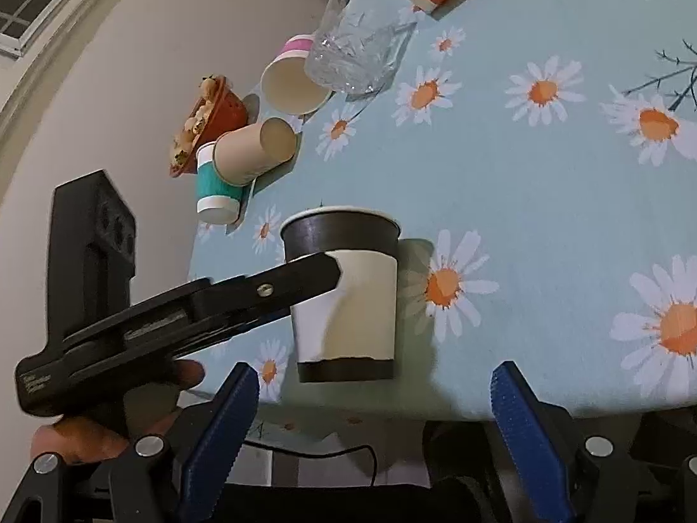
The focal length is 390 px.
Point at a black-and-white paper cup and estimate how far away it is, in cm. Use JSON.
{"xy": [343, 329], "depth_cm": 19.5}
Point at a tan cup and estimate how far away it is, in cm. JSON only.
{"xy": [248, 151], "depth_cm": 38.7}
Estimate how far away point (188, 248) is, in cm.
83.8
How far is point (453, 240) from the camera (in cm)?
22.1
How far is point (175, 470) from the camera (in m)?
0.068
